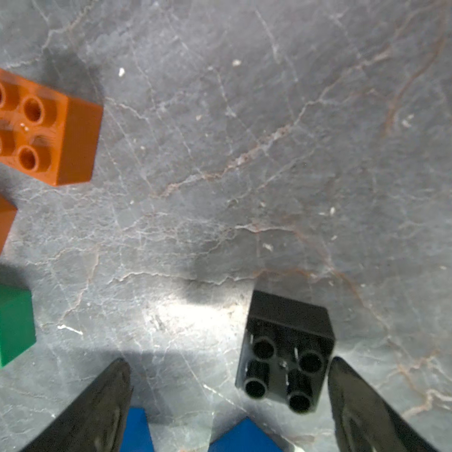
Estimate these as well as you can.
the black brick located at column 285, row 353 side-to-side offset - 2 cm to the right
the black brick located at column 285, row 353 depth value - 9 cm
